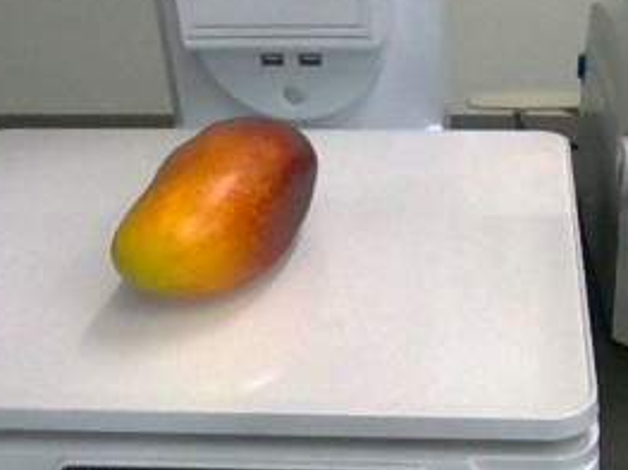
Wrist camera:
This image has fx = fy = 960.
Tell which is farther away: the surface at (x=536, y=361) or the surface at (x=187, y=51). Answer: the surface at (x=187, y=51)
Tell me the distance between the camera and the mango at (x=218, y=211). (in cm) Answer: 39.0cm
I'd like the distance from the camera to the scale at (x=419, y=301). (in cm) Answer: 39.8cm
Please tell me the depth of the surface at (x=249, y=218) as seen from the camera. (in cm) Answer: 39.6cm
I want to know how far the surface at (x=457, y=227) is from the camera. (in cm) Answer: 46.0cm
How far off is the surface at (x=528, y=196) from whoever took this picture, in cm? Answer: 48.5cm
